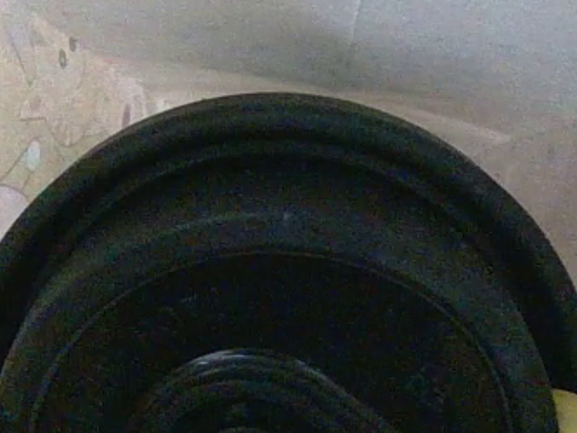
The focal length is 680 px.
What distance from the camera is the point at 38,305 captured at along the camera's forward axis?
72 millimetres

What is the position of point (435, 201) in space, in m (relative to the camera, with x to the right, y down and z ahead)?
(0.018, -0.002, 0.083)

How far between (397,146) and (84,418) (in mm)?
47

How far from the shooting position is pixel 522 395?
7.4 centimetres

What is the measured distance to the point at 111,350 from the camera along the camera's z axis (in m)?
0.073

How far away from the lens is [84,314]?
70mm

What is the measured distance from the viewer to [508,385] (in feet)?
0.242

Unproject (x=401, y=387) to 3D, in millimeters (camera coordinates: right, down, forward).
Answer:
(12, 19, 75)

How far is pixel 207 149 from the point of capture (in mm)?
78

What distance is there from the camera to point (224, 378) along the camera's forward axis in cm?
7.3

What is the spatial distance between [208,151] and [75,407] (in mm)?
32

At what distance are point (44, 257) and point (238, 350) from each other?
0.095 ft

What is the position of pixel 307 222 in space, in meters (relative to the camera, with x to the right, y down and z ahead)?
(0.002, 0.001, 0.069)

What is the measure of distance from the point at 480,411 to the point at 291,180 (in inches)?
1.28

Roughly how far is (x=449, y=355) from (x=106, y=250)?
38 mm

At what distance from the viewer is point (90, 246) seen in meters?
0.073

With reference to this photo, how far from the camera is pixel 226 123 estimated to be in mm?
77
